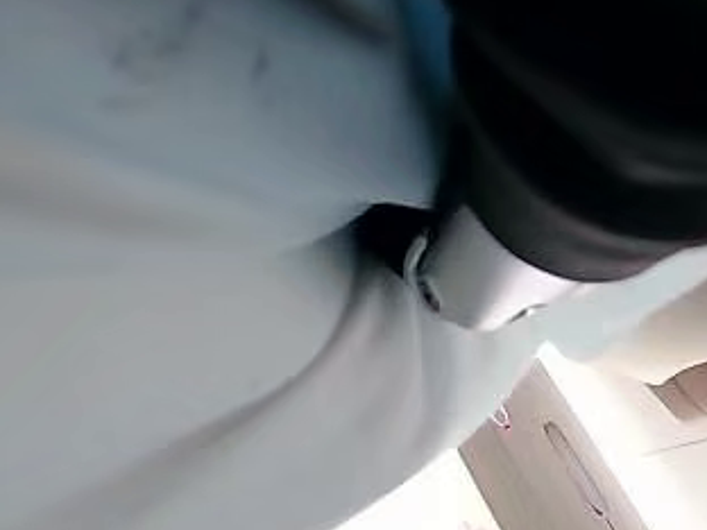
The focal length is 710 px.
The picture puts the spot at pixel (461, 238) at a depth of 10.8 centimeters.
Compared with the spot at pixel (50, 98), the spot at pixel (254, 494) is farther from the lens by 2.8 centimeters.
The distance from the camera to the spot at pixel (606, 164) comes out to 8.5 centimeters.
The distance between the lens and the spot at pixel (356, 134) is 10.2 centimeters.
